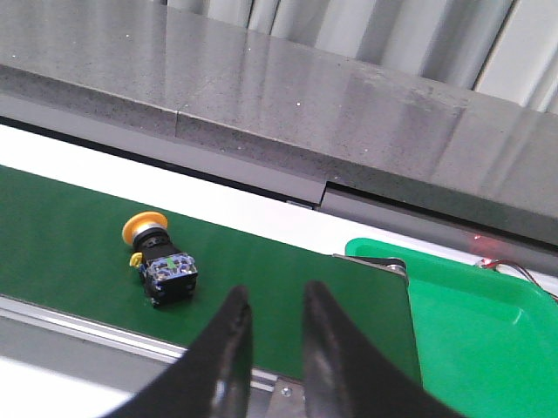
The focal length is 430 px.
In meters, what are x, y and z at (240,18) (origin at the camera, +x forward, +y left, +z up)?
(1.054, 0.087, 0.440)

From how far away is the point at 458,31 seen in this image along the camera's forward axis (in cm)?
105.5

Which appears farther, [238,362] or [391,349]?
[391,349]

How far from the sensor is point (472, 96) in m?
1.038

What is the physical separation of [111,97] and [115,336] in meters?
0.370

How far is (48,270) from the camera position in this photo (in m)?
0.333

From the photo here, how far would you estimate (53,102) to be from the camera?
590 mm

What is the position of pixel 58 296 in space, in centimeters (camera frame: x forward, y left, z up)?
(31.5, 15.8, -7.1)

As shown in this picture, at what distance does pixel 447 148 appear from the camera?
69.4 cm

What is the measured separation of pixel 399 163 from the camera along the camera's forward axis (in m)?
0.599

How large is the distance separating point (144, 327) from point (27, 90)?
0.439 metres

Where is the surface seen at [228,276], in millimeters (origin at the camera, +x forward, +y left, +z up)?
(373, 41, -68)

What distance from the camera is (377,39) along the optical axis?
1061 mm

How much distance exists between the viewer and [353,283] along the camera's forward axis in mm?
402

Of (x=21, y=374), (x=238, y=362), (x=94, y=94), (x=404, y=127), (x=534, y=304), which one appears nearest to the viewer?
(x=238, y=362)

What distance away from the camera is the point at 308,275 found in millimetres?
396

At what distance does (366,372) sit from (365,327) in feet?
0.999

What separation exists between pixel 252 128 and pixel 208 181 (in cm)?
10.8

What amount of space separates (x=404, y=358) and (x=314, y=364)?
0.283m

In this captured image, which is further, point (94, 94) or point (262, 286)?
point (94, 94)

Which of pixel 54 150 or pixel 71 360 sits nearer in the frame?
pixel 71 360

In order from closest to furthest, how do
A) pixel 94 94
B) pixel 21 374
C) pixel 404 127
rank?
pixel 21 374 → pixel 94 94 → pixel 404 127

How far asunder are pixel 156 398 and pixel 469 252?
0.628 m
